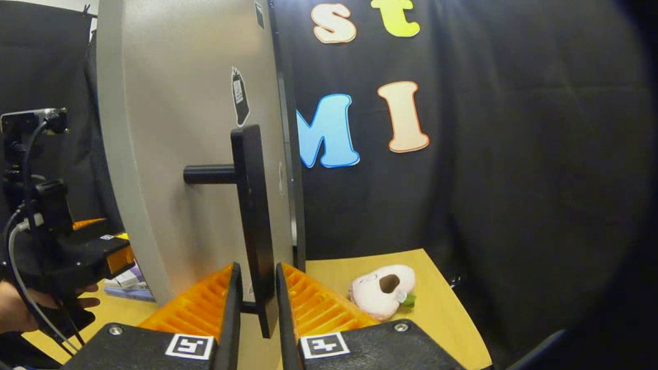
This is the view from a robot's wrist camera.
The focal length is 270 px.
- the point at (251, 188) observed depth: 0.108 m
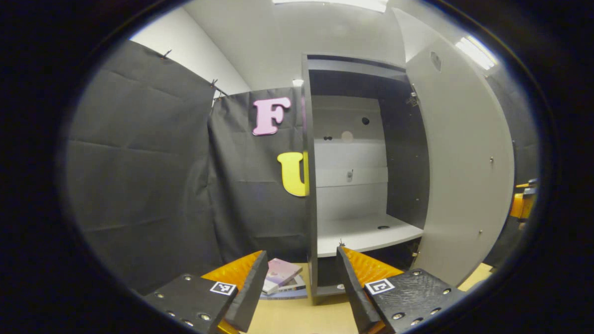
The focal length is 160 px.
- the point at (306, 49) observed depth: 1.883 m
